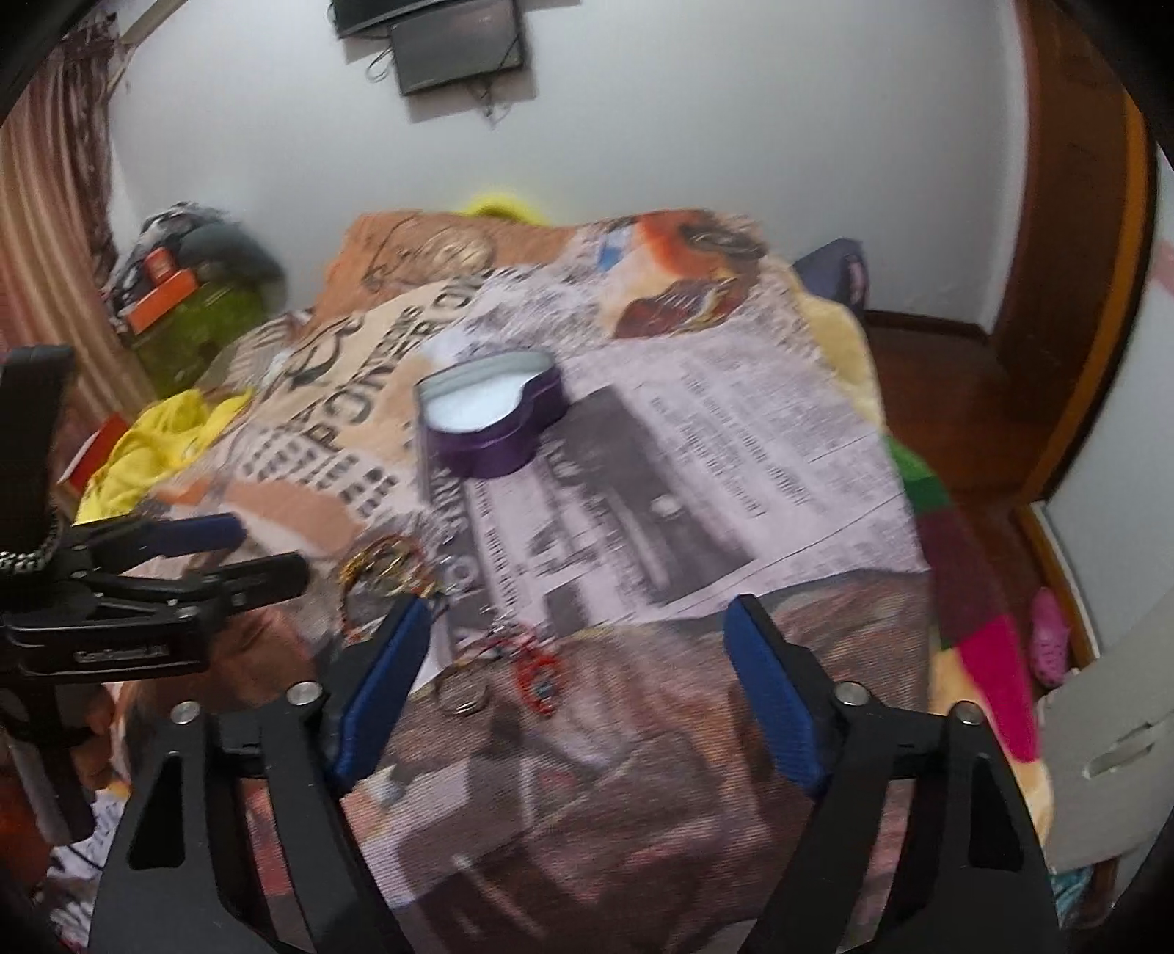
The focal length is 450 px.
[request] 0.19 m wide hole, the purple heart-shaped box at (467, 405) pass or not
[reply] yes
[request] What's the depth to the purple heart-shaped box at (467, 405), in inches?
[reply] approximately 10.9 in
